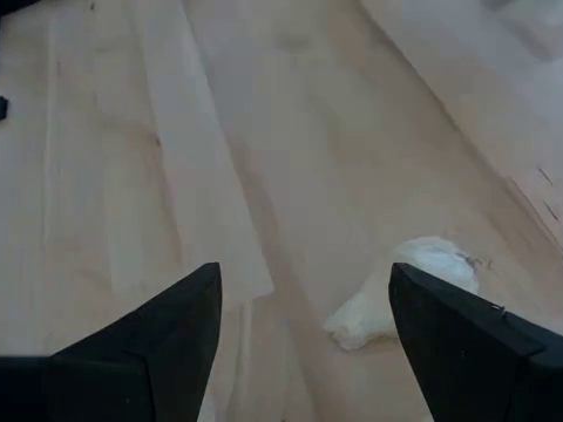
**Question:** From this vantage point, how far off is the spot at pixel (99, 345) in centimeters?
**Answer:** 6.0

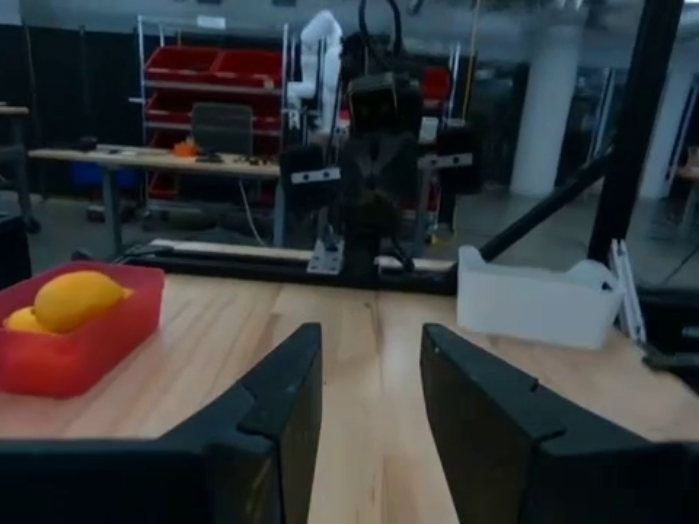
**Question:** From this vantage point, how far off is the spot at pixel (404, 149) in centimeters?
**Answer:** 42.0

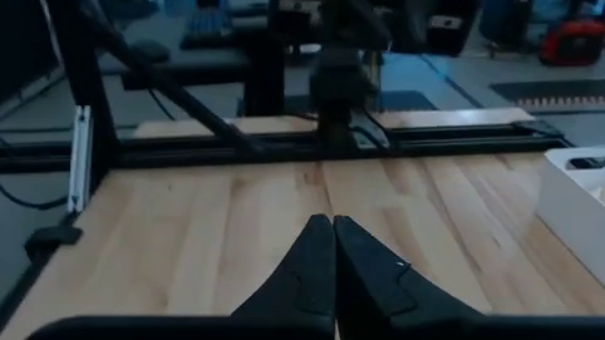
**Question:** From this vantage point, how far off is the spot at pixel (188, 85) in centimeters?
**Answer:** 93.1

